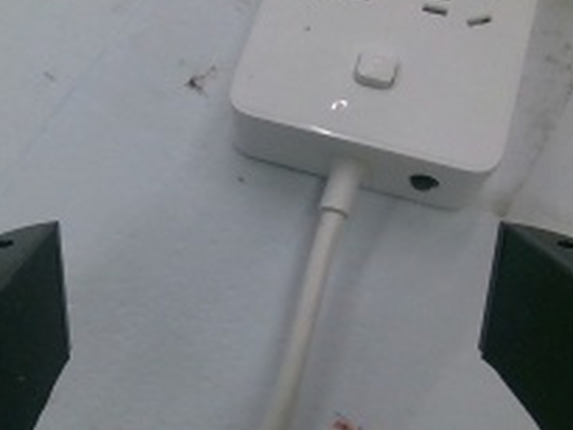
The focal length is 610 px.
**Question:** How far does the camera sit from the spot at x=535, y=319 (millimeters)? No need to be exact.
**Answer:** 99

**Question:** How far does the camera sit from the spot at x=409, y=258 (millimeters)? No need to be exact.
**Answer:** 208

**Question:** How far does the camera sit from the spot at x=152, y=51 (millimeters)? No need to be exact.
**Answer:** 237

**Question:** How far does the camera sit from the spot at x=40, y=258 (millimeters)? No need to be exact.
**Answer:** 96

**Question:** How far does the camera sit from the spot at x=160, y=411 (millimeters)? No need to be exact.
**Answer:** 188

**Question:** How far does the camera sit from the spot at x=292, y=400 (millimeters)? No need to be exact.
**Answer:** 186

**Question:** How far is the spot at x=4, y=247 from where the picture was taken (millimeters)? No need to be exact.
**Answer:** 99

